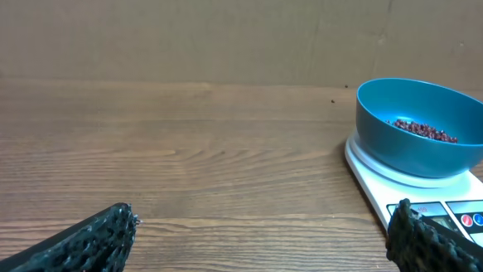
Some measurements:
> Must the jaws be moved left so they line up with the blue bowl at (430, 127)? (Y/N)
N
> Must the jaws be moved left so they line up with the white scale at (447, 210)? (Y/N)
N
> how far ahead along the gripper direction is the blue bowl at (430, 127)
Around 280 mm to go.
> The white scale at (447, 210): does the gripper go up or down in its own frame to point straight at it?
You'd move down.
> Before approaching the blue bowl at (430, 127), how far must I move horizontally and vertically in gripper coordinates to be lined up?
It's 241 mm right and 106 mm down in the gripper's frame.
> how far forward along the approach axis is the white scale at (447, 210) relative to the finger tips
Roughly 153 mm ahead of the tips.
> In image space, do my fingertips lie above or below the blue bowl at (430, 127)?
In the 2D image, the fingertips are below the blue bowl at (430, 127).
